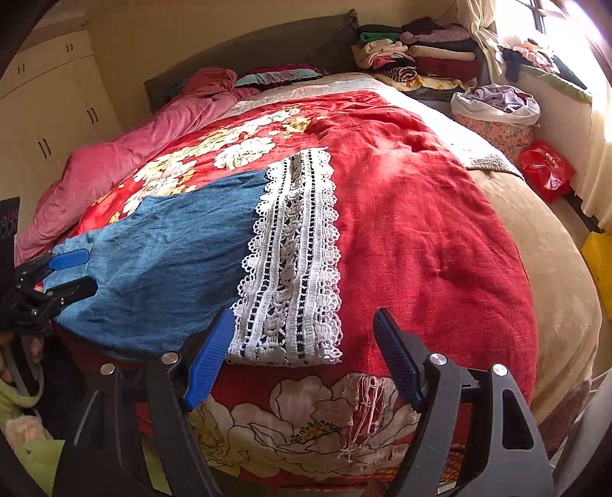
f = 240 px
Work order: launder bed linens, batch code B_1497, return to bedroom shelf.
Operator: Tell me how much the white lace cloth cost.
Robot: Can't tell from the photo
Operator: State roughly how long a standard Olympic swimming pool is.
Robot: A standard Olympic swimming pool is 50 metres long.
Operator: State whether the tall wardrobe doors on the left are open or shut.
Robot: Shut
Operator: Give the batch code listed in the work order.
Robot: B_1497
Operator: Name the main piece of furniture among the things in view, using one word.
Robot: Bed
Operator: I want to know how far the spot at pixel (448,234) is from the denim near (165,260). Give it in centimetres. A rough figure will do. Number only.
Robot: 25
